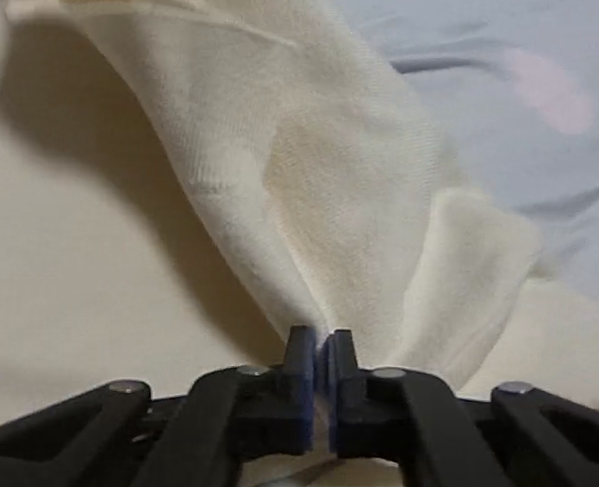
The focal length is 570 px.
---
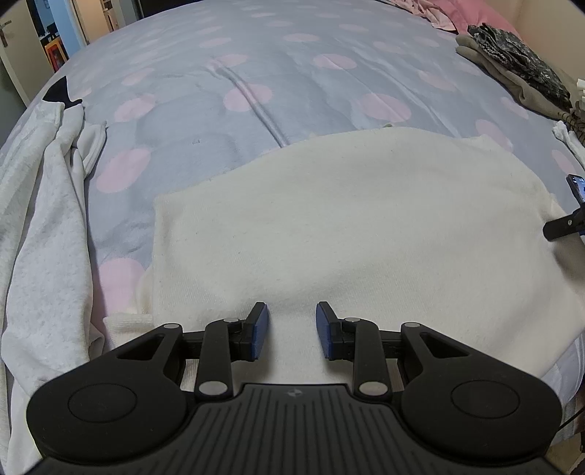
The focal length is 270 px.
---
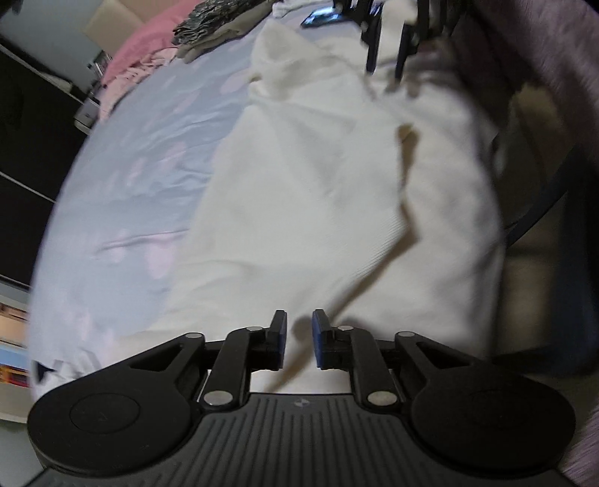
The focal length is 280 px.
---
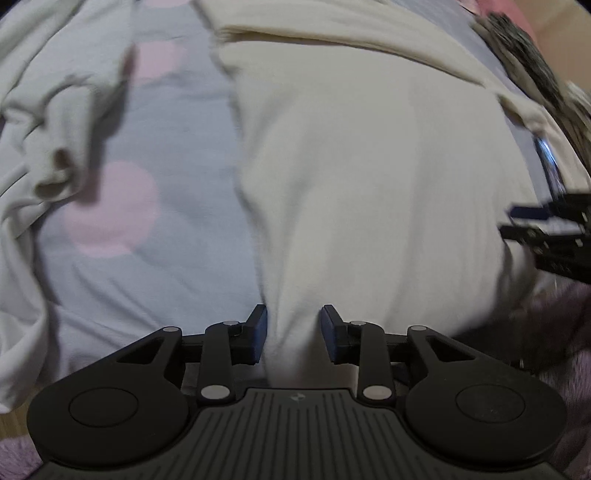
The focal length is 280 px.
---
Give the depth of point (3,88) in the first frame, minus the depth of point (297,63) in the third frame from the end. -0.150 m
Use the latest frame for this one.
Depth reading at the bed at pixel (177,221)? 0.154 m
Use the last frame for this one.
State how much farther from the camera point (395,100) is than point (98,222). 0.085 m
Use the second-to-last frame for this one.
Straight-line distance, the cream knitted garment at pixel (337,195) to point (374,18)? 0.148 m
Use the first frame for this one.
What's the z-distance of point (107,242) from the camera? 0.205 m
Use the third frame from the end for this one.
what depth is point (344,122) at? 0.277 m
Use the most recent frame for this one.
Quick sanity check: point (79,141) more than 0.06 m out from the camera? yes
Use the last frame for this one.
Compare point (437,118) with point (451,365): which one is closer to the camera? point (451,365)
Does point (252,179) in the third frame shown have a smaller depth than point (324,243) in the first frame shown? no
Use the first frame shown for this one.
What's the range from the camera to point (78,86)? 0.224 m
